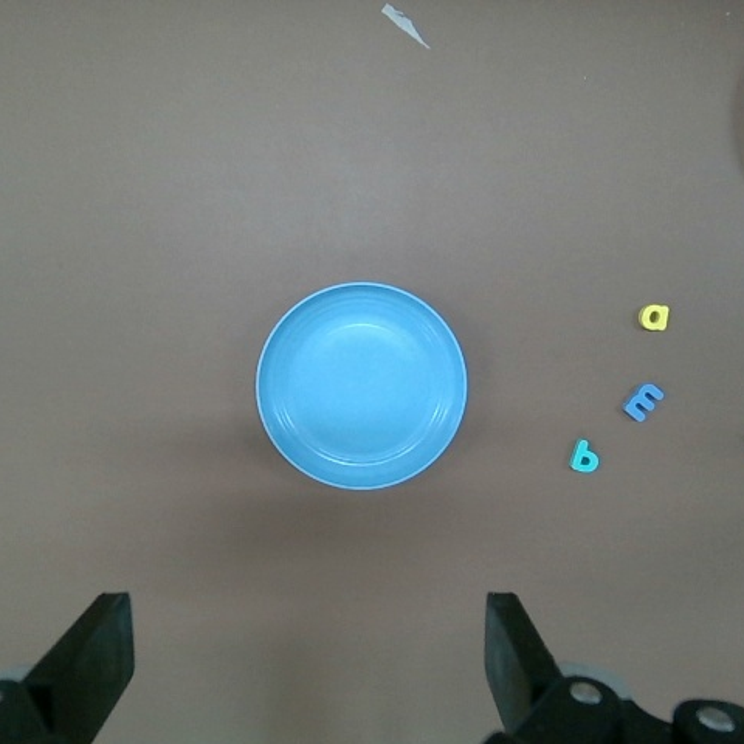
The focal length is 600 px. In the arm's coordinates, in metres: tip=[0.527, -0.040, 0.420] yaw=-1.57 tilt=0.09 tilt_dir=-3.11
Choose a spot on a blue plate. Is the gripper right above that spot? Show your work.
Blue plate: at (361, 385)
Going straight down, the gripper lands at: (337, 366)
Error right in the picture ≈ 0.024 m
Error up in the picture ≈ -0.018 m
Picture right, in the arm's axes = (cos(yaw), sin(yaw)) = (cos(-1.57), sin(-1.57)) = (0.001, -1.000)
Picture up, in the arm's axes = (-sin(yaw), cos(yaw)) = (1.000, 0.001)
Move = error right * picture right + error up * picture up = 0.024 * (0.001, -1.000) + (-0.018) * (1.000, 0.001) = (-0.018, -0.024) m
Goal = tip + move = (0.527, -0.040) + (-0.018, -0.024) = (0.509, -0.064) m
Distance to move = sqrt((-0.018)^2 + (-0.024)^2) = 0.030 m
Lined up (within 0.02 m)? 0.030 >= 0.02, so no
